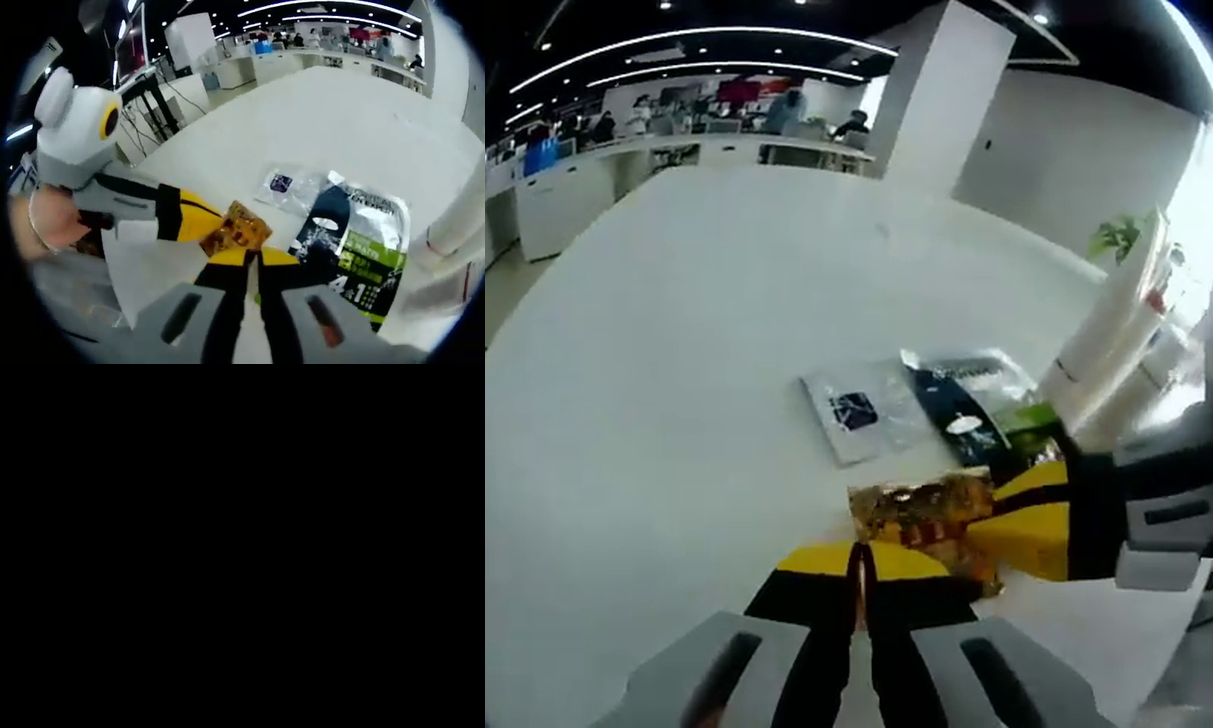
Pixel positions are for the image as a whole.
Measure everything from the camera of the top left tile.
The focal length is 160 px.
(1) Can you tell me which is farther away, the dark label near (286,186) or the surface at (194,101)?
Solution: the surface at (194,101)
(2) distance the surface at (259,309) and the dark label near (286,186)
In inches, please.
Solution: ~5.2 inches
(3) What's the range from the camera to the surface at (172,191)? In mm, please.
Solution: ~136 millimetres
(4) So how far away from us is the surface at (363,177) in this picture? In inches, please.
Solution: ~6.4 inches
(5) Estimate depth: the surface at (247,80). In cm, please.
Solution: ~319.3 centimetres
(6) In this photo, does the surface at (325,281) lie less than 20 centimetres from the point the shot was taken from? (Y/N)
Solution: Y
